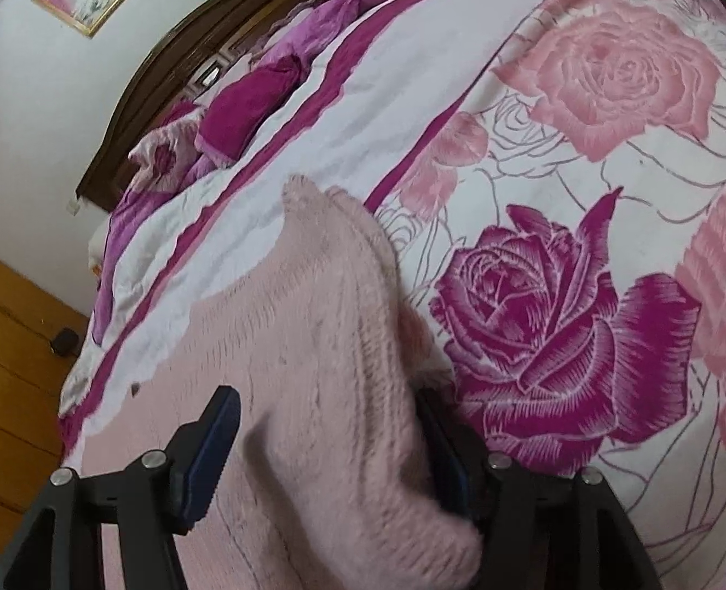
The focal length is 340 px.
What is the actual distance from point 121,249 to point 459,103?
748 millimetres

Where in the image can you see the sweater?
[336, 424]

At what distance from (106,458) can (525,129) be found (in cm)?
43.3

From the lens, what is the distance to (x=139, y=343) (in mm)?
351

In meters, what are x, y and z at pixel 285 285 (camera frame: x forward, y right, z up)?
(0.170, -0.040, 0.005)

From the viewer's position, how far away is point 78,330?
1801 mm

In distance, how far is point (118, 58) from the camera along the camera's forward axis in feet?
3.707

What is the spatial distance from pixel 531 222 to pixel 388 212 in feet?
0.267

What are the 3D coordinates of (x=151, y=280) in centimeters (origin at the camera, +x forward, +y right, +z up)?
(55.0, -40.1, 3.1)

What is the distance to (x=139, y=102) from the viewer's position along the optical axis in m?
1.319

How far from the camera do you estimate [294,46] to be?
0.492 metres

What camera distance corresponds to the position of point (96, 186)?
1.482m

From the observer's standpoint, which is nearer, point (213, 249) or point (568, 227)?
point (568, 227)

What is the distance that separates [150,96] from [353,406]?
2.024m

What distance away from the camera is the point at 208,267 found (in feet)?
1.002

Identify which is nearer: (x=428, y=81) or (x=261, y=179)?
(x=428, y=81)

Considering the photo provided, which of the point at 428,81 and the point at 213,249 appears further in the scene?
the point at 213,249

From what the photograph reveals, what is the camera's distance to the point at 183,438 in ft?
0.256
